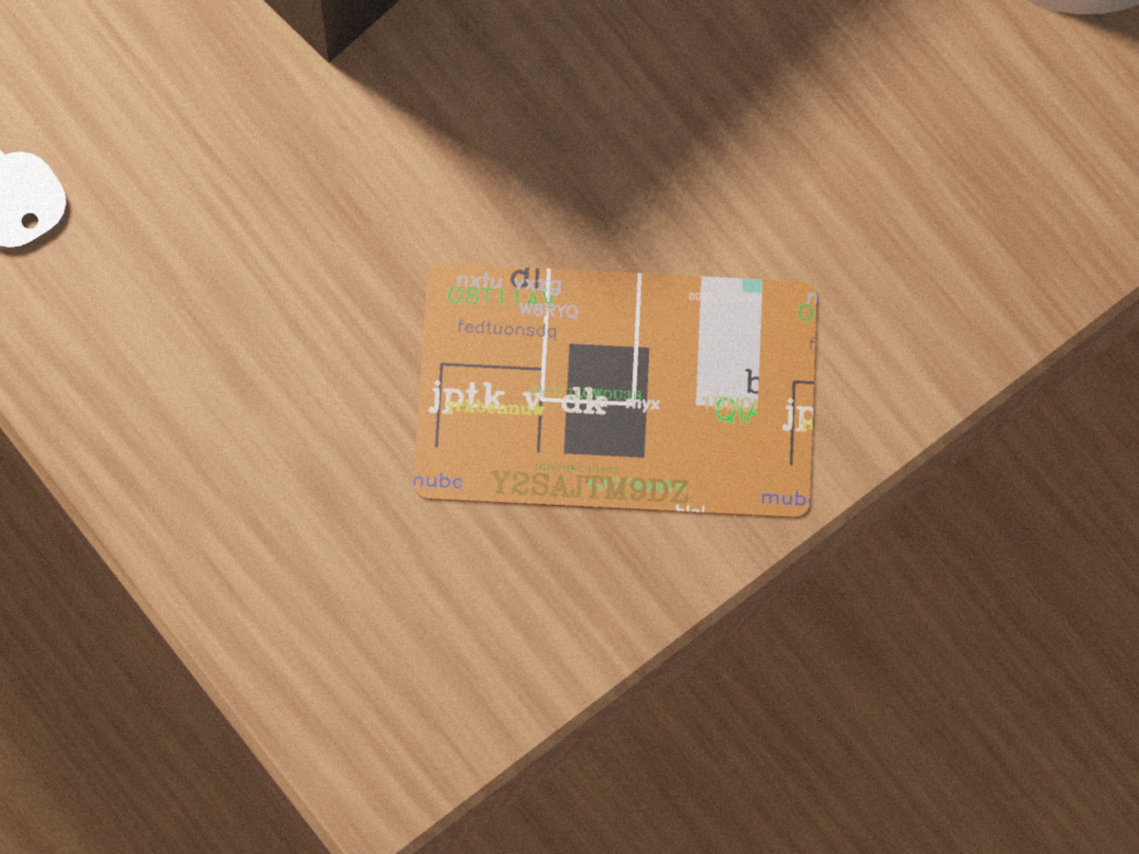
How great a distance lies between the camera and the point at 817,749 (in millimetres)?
1588

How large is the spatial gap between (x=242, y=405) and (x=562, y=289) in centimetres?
7.5

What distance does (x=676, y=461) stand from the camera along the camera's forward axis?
2.849 ft

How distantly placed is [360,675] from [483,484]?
0.163 feet

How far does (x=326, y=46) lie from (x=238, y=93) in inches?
0.92

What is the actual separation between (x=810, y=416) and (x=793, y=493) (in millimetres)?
18

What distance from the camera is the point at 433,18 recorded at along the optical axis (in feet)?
2.951

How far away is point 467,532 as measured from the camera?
86.4 cm

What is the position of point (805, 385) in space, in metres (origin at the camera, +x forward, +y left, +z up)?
(0.874, -0.052, 0.009)

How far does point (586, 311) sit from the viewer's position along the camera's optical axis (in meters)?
0.878

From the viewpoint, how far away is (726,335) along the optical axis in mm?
877

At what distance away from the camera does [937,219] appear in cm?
88.6

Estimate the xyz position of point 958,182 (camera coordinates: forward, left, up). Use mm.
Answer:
(889, -87, 54)

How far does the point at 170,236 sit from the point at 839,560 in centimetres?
76.0

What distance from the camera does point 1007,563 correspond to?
5.288 feet

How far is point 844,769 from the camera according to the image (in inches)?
62.44

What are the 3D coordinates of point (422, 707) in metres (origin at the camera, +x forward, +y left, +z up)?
(0.852, 0.031, -0.060)

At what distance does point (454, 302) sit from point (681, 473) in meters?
0.063
